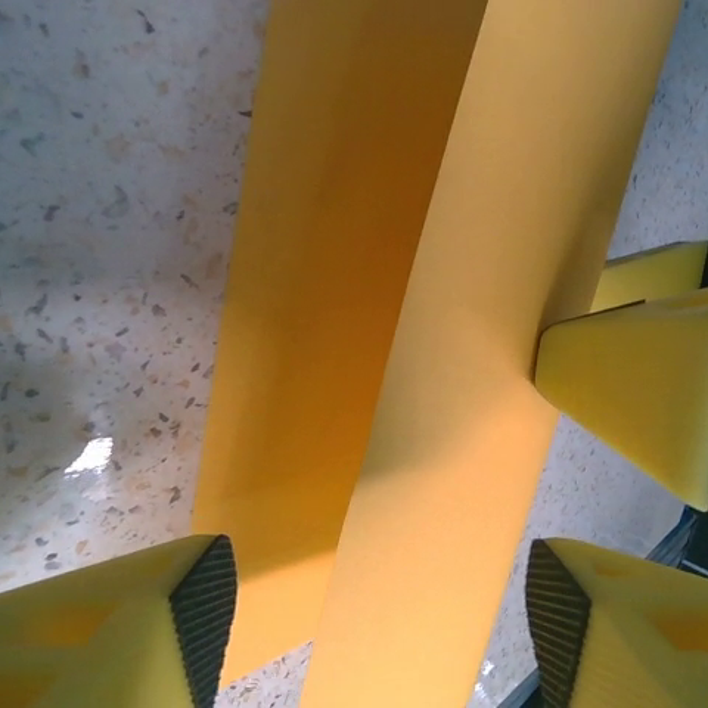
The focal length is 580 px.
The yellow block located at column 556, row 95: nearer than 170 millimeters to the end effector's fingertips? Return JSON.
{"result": true}
